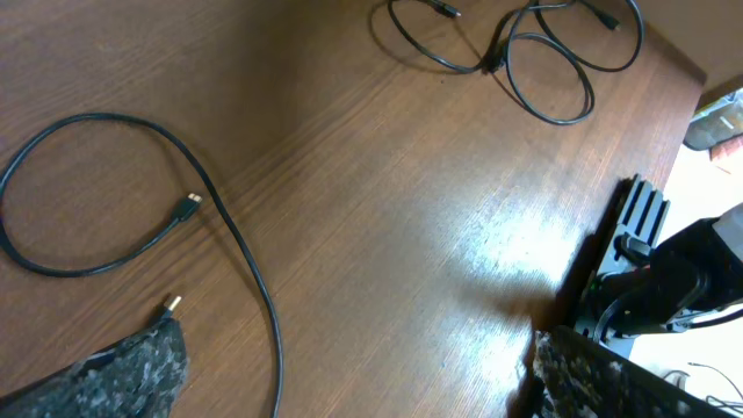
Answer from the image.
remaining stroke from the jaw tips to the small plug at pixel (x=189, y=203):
23.6 centimeters
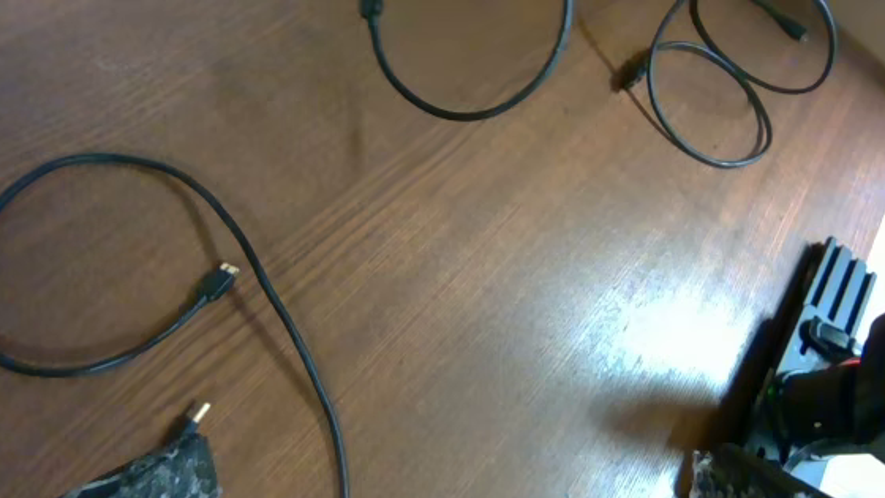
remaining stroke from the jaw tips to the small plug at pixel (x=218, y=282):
23.3 centimeters
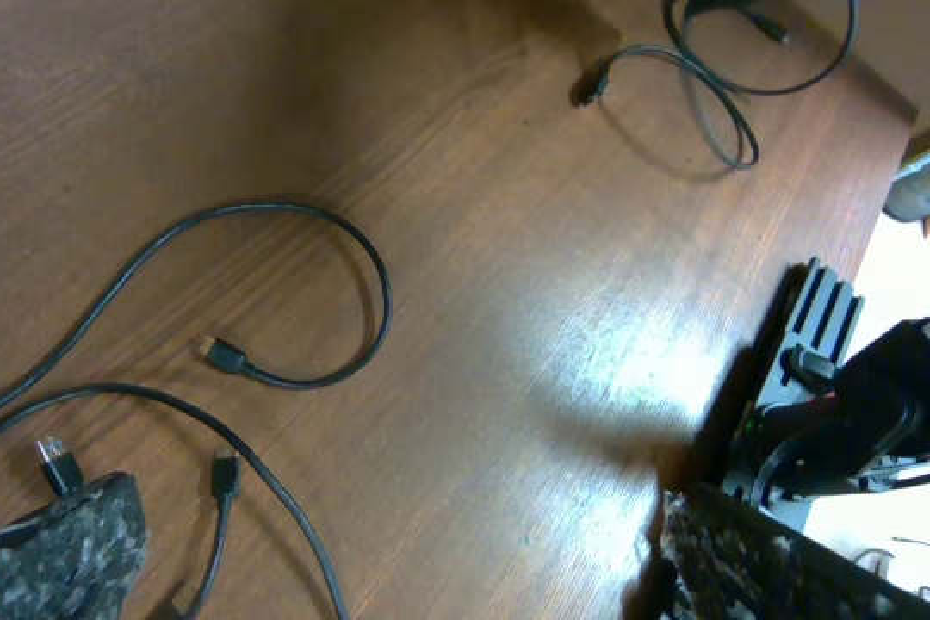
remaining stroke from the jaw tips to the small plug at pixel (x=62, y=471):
15.5 centimeters
